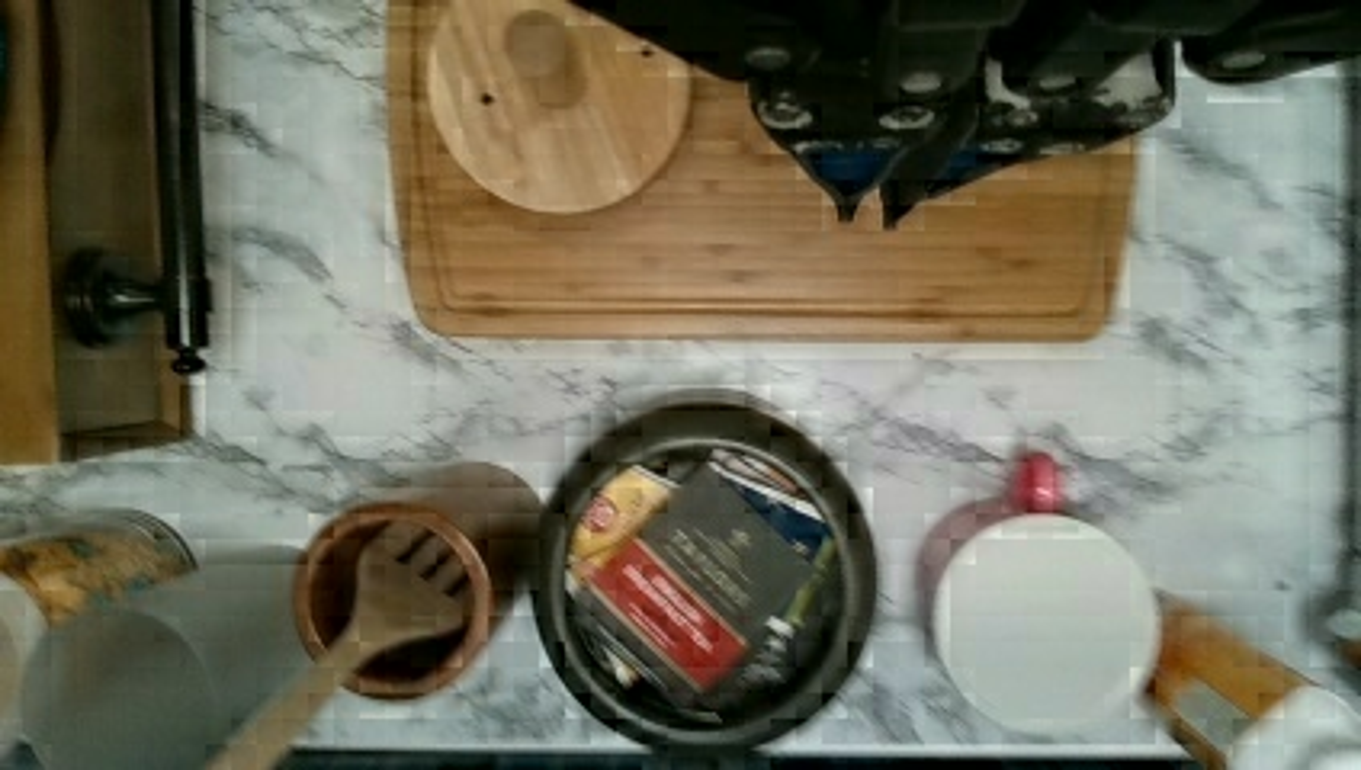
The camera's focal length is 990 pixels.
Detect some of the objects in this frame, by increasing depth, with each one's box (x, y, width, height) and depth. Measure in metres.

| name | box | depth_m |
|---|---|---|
| round black bowl | [533, 401, 343, 353] | 0.455 |
| brown utensil holder | [295, 462, 244, 237] | 0.492 |
| wooden slotted spatula | [209, 523, 260, 247] | 0.500 |
| clear glass jar | [0, 510, 196, 116] | 0.503 |
| round wooden lid | [427, 0, 263, 215] | 0.541 |
| wooden cutting board | [388, 0, 745, 340] | 0.566 |

